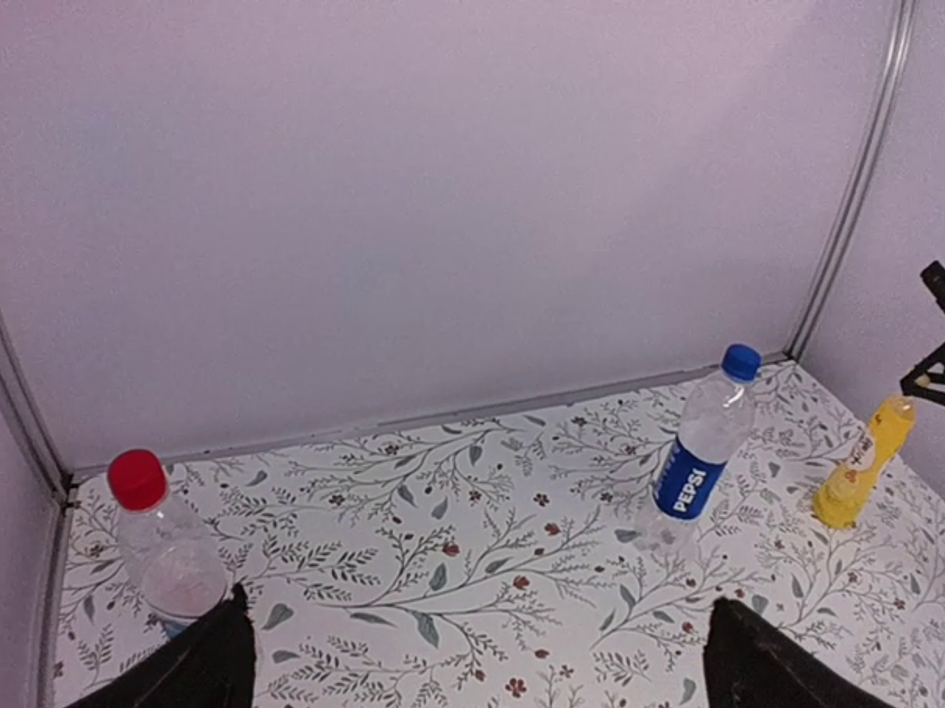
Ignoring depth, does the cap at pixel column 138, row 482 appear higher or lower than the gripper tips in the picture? Higher
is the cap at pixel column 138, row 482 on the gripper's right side No
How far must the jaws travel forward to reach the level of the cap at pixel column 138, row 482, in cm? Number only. 12.3
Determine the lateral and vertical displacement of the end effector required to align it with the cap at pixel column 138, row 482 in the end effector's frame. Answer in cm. left 17.8; down 6.8
